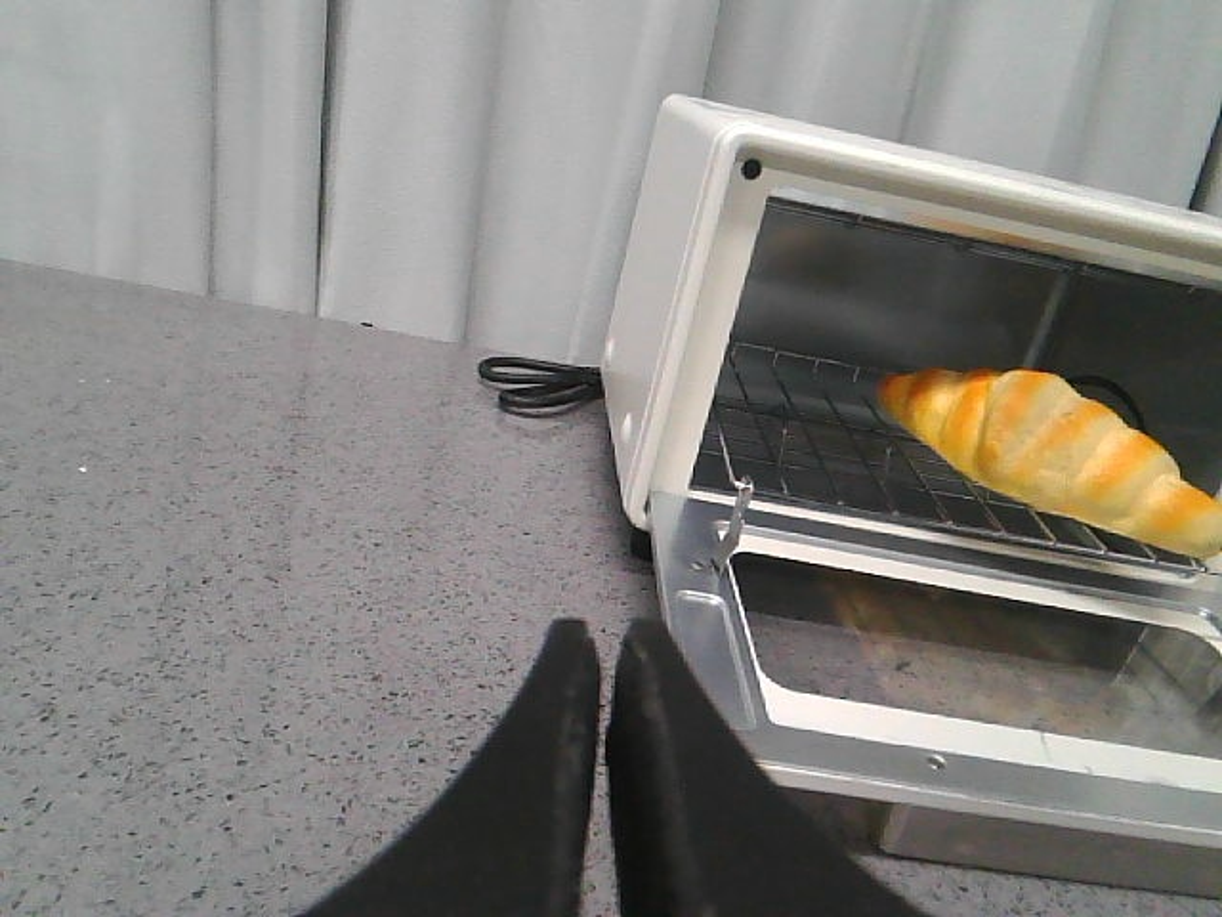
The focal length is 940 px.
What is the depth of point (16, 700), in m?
0.29
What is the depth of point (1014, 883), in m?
0.31
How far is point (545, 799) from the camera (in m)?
0.07
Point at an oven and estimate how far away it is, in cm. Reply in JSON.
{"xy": [936, 650], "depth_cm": 43.4}
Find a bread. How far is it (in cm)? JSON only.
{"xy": [1041, 444], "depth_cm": 40.4}
